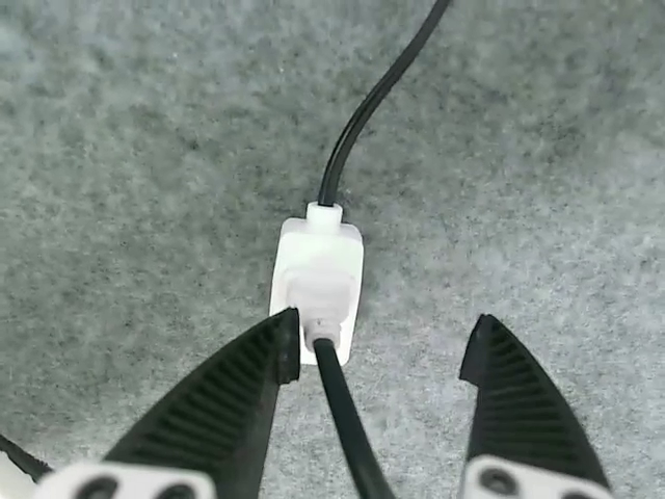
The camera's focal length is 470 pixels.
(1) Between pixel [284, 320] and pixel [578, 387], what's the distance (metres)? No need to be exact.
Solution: 0.16 metres.
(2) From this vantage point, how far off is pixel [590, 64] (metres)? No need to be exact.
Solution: 0.16 metres.
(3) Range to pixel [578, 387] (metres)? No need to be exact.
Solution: 0.22 metres.
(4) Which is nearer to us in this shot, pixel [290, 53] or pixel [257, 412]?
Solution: Pixel [257, 412].
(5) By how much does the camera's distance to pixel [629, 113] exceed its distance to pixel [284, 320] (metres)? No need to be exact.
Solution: 0.04 metres.
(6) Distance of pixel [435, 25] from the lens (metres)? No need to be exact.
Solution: 0.15 metres.
